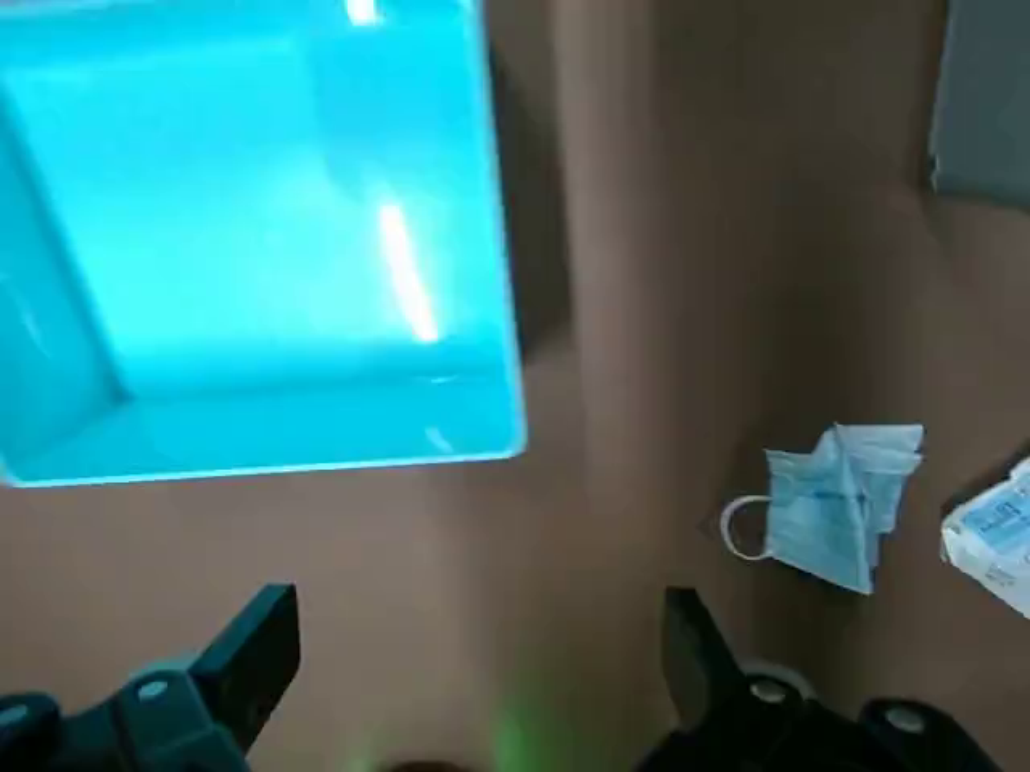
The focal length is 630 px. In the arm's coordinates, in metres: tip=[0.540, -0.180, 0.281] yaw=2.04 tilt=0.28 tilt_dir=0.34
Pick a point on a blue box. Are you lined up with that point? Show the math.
Blue box: pixel (255, 266)
Spot straight below the gripper: (519, 354)
Offset right in the picture: about -0.181 m
Offset up in the picture: about 0.026 m
Picture right, in the arm's axes = (cos(yaw), sin(yaw)) = (cos(2.04), sin(2.04)) = (-0.452, 0.892)
Picture up, in the arm's axes = (-sin(yaw), cos(yaw)) = (-0.892, -0.452)
Move = offset right * picture right + offset up * picture up = -0.181 * (-0.452, 0.892) + 0.026 * (-0.892, -0.452) = (0.059, -0.173) m
Goal = tip + move = (0.540, -0.180) + (0.059, -0.173) = (0.599, -0.353) m
Distance to move = sqrt(0.059^2 + (-0.173)^2) = 0.183 m
Lined up (within 0.02 m)? 0.183 >= 0.02, so no
